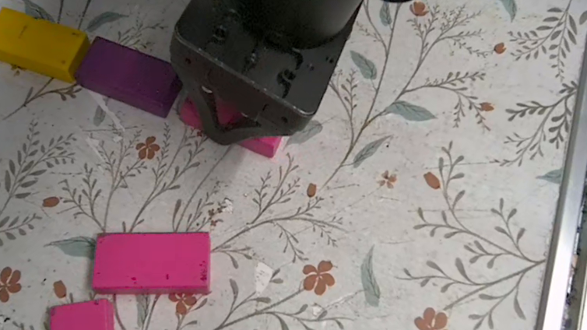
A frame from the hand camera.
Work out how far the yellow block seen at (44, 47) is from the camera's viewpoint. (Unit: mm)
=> About 320 millimeters from the camera.
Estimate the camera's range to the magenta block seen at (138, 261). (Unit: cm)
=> I'd estimate 27.3 centimeters.
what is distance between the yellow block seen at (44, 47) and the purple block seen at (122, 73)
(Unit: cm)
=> The distance is about 5.3 centimeters.
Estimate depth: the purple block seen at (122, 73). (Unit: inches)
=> The camera is 12.3 inches from the purple block seen at (122, 73).
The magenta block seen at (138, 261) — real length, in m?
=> It comes to about 0.060 meters.
